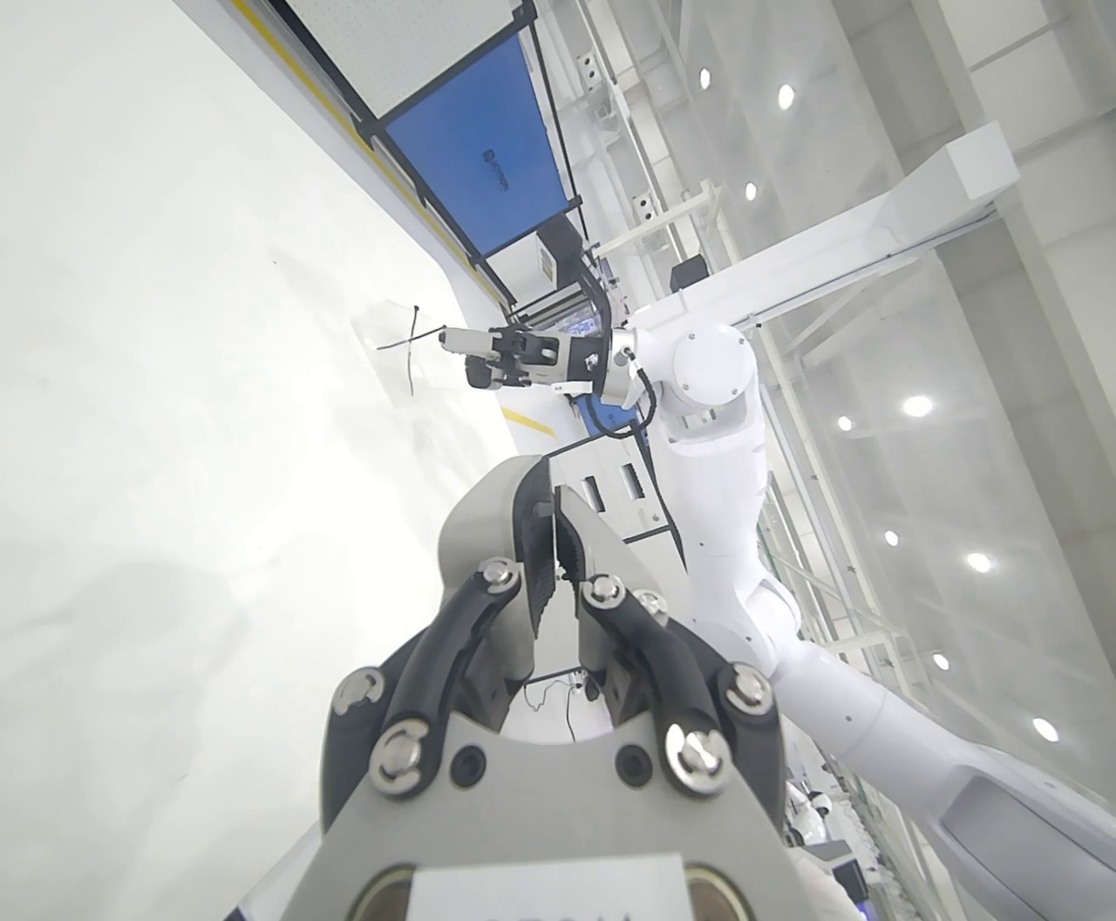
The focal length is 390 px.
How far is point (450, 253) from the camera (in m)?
2.329
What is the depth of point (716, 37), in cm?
347.2
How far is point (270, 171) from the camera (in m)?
0.329
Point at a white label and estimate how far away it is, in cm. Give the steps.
Pixel: (617, 887)
Edge pixels: (412, 887), (685, 887)
Size in pixels = 685 - 412 = 273 px
Physical size ≈ 3.3 cm
Depth = focal length * physical size / size in pixels = 390 * 3.3 / 273 = 4.7 cm
